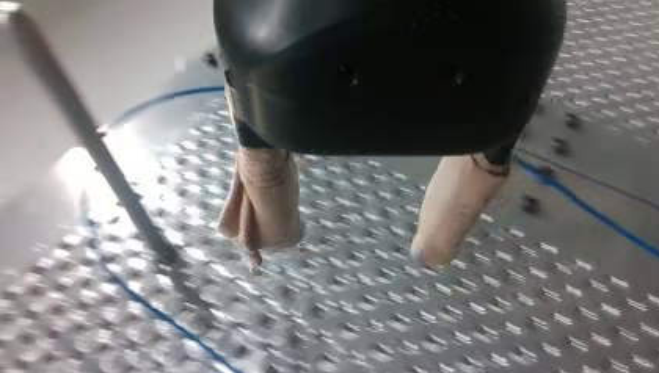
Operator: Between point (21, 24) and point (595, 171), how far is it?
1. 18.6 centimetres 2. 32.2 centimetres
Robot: 2. 32.2 centimetres
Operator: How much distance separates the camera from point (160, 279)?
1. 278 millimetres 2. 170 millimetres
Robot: 1. 278 millimetres
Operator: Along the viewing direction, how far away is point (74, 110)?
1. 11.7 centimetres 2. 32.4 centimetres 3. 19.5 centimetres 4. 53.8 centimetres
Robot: 3. 19.5 centimetres
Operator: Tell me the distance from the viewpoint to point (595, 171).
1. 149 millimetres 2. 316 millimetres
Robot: 2. 316 millimetres
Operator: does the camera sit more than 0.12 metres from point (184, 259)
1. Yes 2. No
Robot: 1. Yes
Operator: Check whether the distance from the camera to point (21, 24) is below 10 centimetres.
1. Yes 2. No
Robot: 2. No
